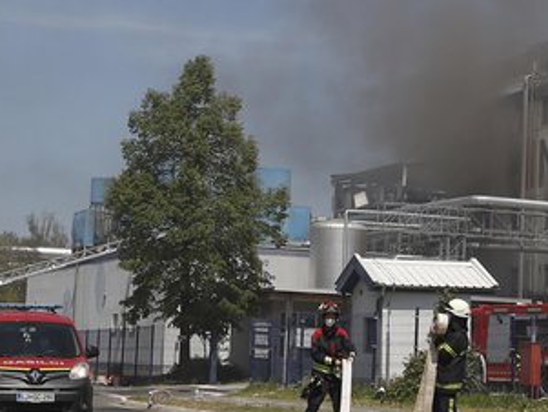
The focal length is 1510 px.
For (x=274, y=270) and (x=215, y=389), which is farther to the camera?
(x=274, y=270)

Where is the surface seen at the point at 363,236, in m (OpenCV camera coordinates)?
(4.21, 1.42, 71.21)

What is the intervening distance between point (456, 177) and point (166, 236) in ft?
80.1

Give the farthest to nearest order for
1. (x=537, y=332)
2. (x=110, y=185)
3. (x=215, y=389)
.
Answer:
(x=110, y=185) > (x=215, y=389) > (x=537, y=332)

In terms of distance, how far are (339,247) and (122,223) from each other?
14317mm

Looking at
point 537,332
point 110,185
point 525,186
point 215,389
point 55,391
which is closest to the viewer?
point 55,391

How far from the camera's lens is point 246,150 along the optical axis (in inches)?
2383

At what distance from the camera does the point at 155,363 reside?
220 feet

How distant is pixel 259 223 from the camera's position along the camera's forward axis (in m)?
60.4

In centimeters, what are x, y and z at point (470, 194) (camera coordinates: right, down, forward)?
(1038, -62, 7933)

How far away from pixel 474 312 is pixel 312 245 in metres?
29.7

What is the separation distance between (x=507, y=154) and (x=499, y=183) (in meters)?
1.60

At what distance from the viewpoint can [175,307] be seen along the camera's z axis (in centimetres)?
5906

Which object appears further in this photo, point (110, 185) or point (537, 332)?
point (110, 185)

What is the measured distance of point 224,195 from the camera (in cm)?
5999

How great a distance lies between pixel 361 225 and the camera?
225 feet

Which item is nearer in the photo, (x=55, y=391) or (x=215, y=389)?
(x=55, y=391)

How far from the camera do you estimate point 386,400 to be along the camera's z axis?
37.9 metres

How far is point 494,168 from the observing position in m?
77.6

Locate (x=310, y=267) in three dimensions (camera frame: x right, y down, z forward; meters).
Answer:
(1.79, 3.00, 74.34)

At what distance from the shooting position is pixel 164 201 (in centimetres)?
5912

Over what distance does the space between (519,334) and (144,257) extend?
21.6 m

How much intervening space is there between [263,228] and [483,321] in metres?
18.7
